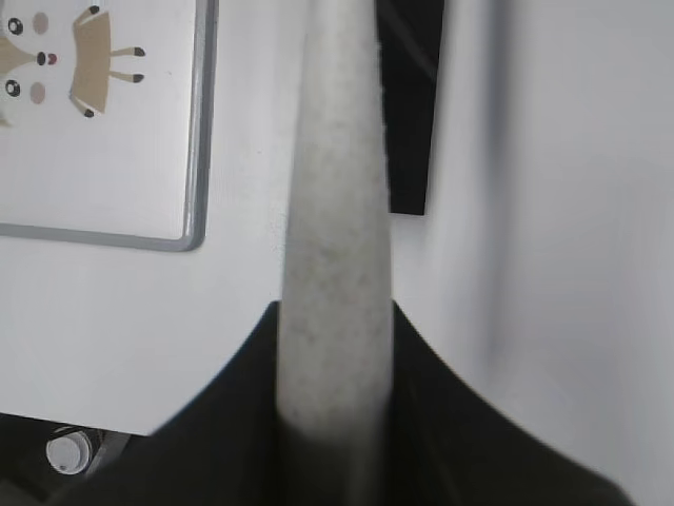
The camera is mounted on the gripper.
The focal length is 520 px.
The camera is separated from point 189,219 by 32.0 cm.
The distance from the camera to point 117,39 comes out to 31.6 cm.
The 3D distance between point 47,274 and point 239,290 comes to 12.8 cm.
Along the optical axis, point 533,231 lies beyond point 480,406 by 22.4 cm.
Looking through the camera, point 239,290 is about 32.6 cm away.
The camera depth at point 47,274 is 34.0 cm.
